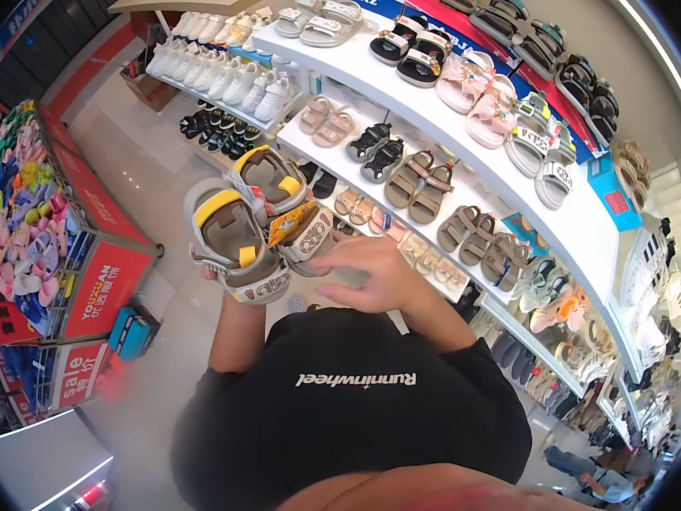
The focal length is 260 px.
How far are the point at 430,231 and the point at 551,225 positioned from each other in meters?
0.43

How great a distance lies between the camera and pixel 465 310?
1248mm

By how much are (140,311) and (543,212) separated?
2042 mm

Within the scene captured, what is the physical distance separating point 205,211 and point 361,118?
771 mm

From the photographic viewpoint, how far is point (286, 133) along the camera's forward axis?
78.0cm

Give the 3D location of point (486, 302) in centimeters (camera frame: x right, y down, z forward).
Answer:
(59.9, 19.0, 94.2)

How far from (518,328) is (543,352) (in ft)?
0.88

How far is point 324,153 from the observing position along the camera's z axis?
77.8cm

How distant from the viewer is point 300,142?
2.562 ft

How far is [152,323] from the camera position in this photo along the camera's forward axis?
1413 millimetres

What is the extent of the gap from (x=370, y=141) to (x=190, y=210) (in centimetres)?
63.0

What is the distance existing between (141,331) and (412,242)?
5.686ft

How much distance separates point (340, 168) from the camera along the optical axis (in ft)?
2.52

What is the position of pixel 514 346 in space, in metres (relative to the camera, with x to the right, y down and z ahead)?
(1.051, 0.543, 1.254)

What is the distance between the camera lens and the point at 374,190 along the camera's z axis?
2.514 feet

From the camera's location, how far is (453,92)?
13.95 inches

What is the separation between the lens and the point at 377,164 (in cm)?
74.0

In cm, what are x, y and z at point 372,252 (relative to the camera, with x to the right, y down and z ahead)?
(3.3, -0.3, 27.4)
